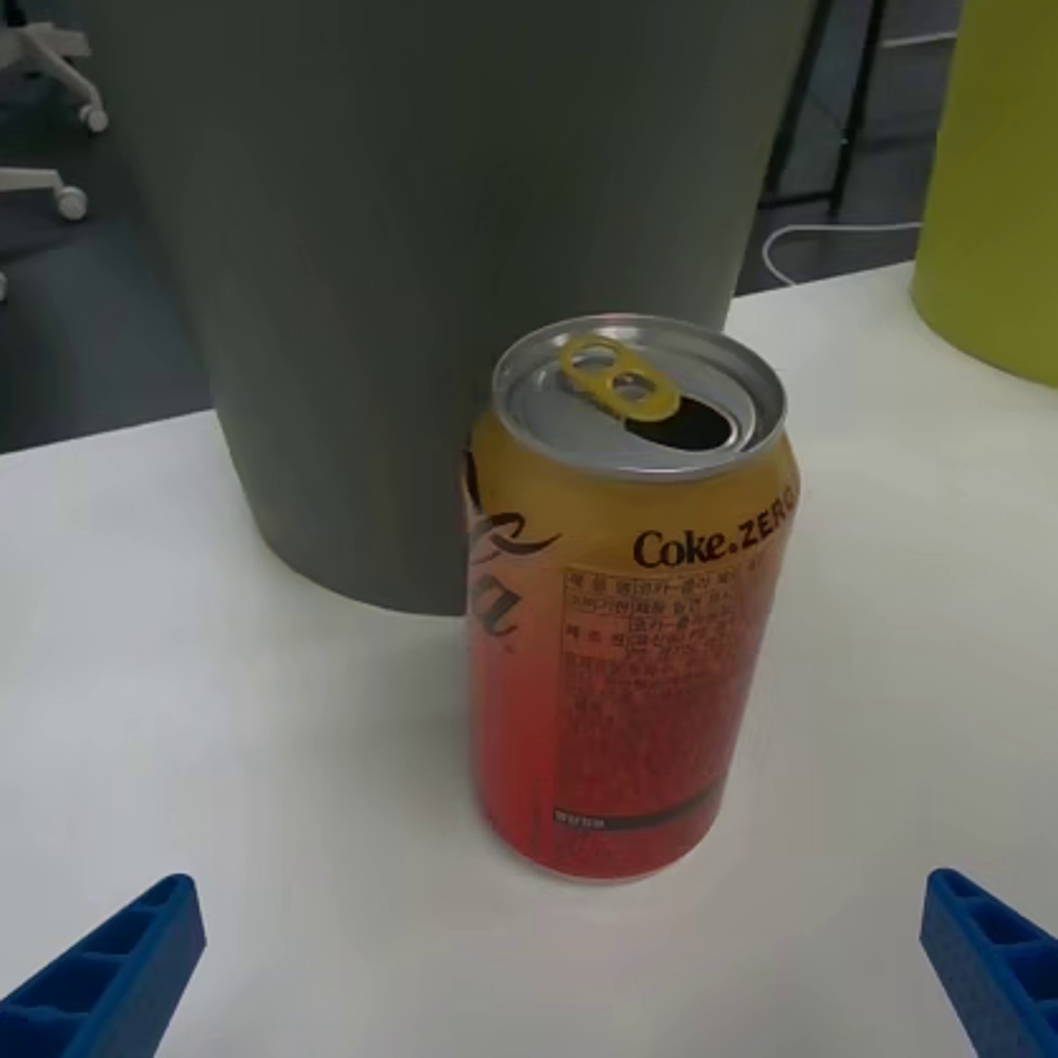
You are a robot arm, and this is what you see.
[request] What's the minimum gripper opening that fits around the small red-orange can near (630,604)?
[reply] Close to 6.2 centimetres.
[request] which is deeper the gray bin near (448,160) or the small red-orange can near (630,604)
[reply] My answer is the gray bin.
